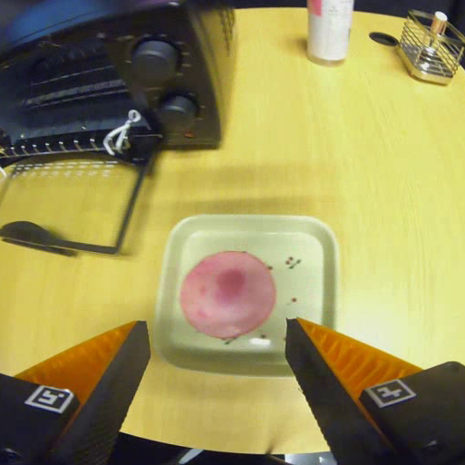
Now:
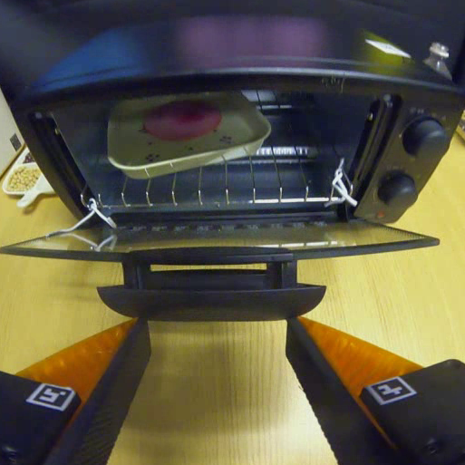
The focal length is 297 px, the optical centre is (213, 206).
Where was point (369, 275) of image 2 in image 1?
[165, 209]
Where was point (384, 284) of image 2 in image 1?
[176, 220]
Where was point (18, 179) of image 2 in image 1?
out of view
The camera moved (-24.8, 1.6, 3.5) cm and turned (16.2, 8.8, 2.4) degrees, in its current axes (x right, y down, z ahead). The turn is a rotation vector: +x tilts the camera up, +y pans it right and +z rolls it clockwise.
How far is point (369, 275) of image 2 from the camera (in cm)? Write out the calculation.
Same point in image 1: (165, 209)
Lens distortion: too large to triangulate
Depth by eye ≈ 25.5 cm
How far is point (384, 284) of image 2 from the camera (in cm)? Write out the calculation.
Same point in image 1: (176, 220)
Lens distortion: too large to triangulate
Depth by eye ≈ 24.5 cm
